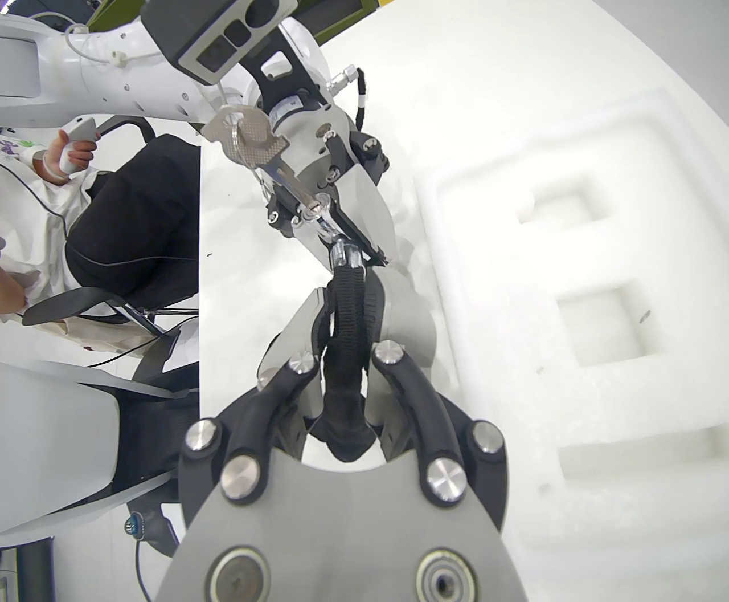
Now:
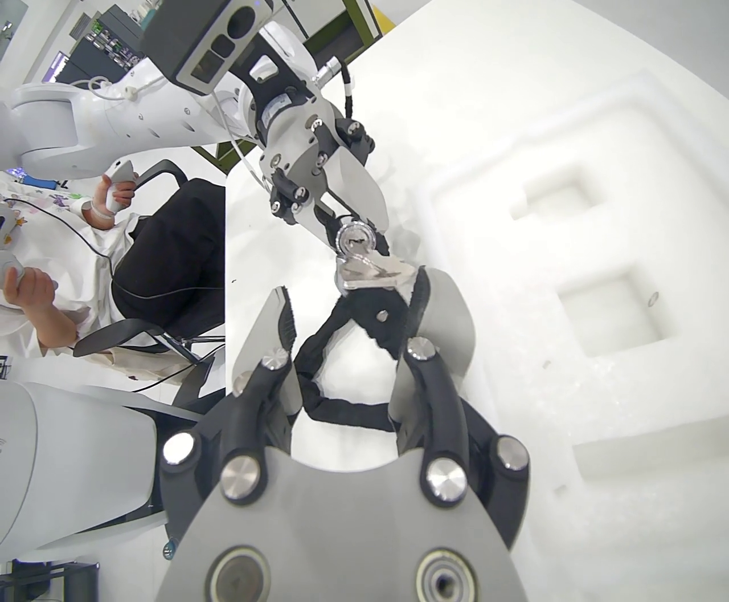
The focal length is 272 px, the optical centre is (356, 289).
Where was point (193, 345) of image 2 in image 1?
[157, 317]
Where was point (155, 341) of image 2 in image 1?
[114, 311]
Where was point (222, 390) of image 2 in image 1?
[190, 365]
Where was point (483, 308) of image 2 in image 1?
[483, 310]
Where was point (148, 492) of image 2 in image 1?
[112, 473]
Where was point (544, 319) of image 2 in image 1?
[542, 326]
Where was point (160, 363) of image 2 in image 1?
[120, 334]
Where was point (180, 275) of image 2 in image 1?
[145, 242]
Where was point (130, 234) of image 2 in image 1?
[87, 191]
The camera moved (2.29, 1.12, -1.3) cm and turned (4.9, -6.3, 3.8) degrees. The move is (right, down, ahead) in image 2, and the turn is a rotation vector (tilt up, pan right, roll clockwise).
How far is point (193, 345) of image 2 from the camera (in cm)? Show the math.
Same point in image 1: (157, 317)
Lens distortion: small
Corrected for the turn = (157, 317) rotated by (-4.9, 6.3, -3.8) degrees = (200, 350)
Parallax in x = 200 - 193 = 7 px, too small to triangulate
Estimated depth ≈ 84.7 cm
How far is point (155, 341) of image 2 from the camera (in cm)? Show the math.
Same point in image 1: (114, 311)
Lens distortion: too large to triangulate
Estimated depth ≈ 75.7 cm
